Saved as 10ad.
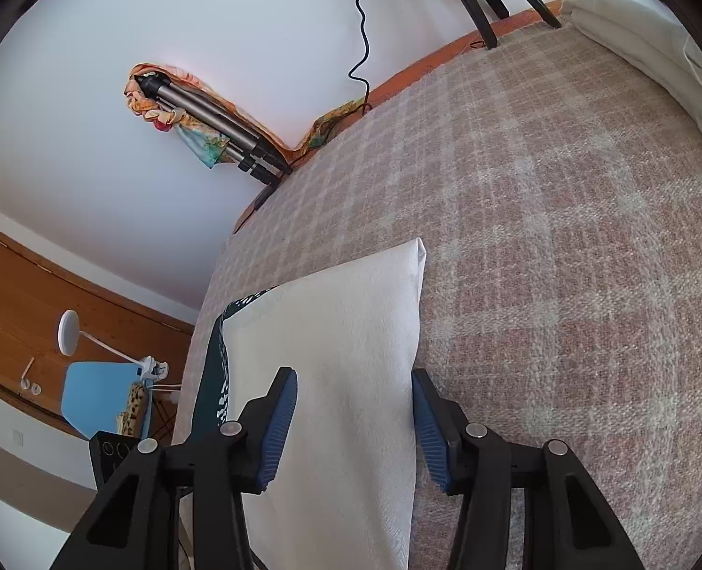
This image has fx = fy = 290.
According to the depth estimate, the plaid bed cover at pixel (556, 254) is 90mm from the camera.
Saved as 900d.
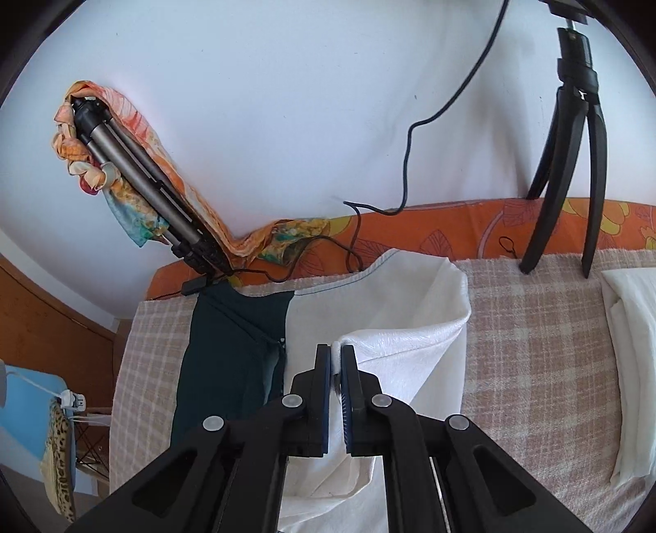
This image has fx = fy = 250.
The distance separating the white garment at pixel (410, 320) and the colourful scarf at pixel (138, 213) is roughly 290mm.
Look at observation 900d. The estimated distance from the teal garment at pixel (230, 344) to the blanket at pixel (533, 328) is 285mm.
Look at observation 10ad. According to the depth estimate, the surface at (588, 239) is 81mm from the camera.
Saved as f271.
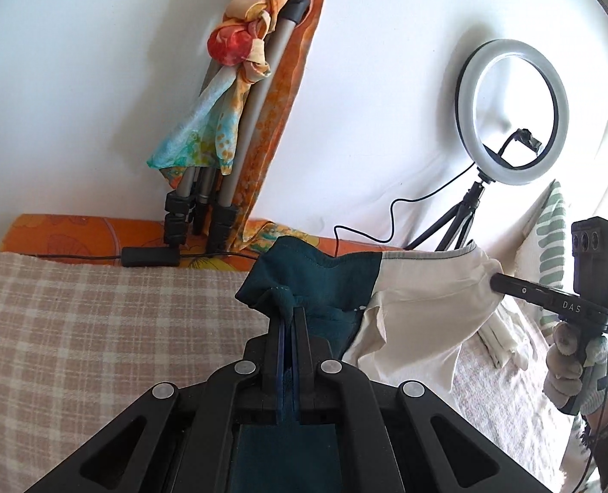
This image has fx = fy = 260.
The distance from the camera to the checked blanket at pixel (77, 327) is 162mm.
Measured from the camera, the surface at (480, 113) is 325mm away.
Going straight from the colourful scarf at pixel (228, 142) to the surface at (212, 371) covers 194mm.
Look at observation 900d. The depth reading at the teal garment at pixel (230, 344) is 246mm.
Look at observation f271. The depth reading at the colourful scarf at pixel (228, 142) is 201mm.
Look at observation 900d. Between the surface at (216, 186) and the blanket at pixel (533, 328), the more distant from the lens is the surface at (216, 186).
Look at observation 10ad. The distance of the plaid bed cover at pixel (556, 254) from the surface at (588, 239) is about 15mm.
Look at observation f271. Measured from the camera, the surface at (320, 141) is 300mm away.
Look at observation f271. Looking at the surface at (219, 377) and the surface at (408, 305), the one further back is the surface at (408, 305).
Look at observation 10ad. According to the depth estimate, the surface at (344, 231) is 209mm from the camera.
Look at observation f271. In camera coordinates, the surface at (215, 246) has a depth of 284mm.
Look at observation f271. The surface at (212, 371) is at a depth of 196mm.
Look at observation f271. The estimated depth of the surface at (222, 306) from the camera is 251mm.
